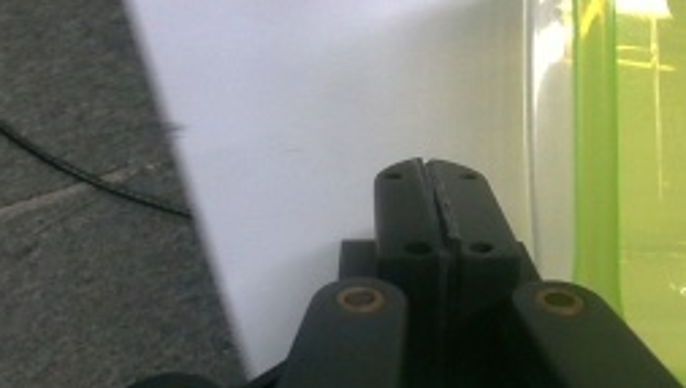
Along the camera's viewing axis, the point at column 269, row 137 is 12.7 cm out.
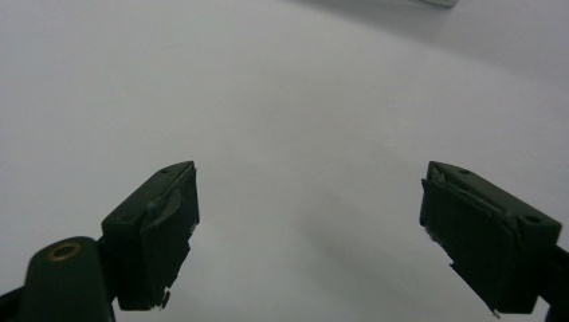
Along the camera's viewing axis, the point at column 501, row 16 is 20.5 cm out.
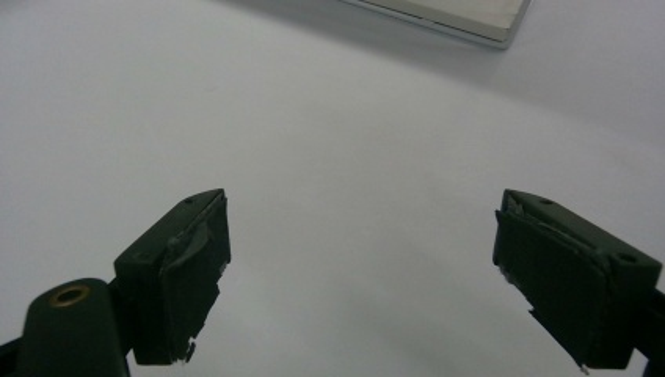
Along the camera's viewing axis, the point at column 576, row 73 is 22.1 cm out.
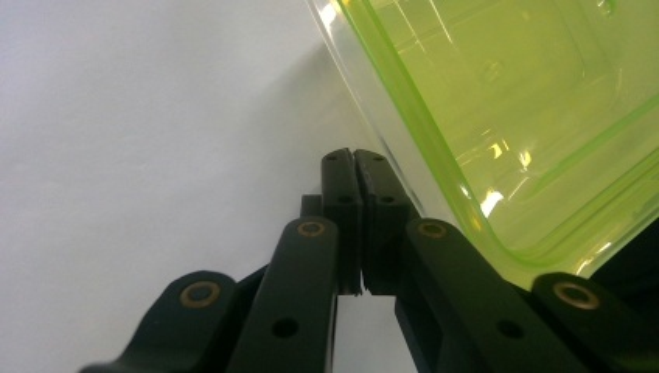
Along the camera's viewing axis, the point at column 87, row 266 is 9.9 cm out.
